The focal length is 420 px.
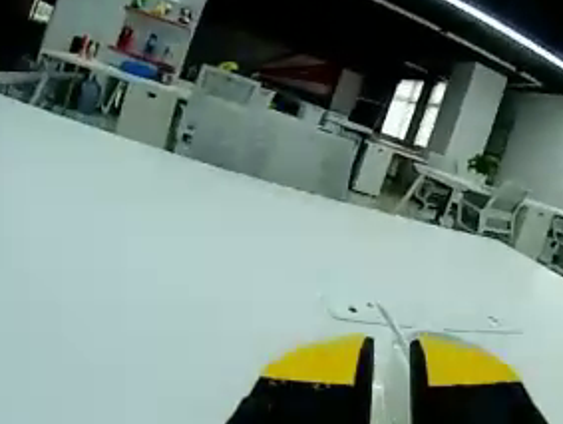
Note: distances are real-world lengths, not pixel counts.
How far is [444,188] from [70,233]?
4.374 metres

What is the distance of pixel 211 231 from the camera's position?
1.951 feet

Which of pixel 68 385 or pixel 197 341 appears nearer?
pixel 68 385

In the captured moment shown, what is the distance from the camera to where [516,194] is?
356.0cm

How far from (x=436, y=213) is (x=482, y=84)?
2325 millimetres

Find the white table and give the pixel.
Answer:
(10,269)

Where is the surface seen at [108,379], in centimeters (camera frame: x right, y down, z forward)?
(-12.4, 11.6, 25.8)

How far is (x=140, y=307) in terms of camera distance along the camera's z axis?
35.7 cm

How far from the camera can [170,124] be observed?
2.949 m

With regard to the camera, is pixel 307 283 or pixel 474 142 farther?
pixel 474 142

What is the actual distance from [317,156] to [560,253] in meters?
4.241

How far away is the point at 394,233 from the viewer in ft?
2.966

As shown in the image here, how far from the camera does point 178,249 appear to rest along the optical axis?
501 millimetres

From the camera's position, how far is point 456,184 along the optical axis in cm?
390.1

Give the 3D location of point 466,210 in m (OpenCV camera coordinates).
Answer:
(1.824, 0.011, 3.900)

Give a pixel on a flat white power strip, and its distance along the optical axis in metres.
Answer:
[418, 319], 0.499 metres

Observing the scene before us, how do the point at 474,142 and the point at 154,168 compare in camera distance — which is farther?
the point at 474,142

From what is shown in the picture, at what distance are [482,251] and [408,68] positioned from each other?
5.175 metres

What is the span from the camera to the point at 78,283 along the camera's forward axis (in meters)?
0.350
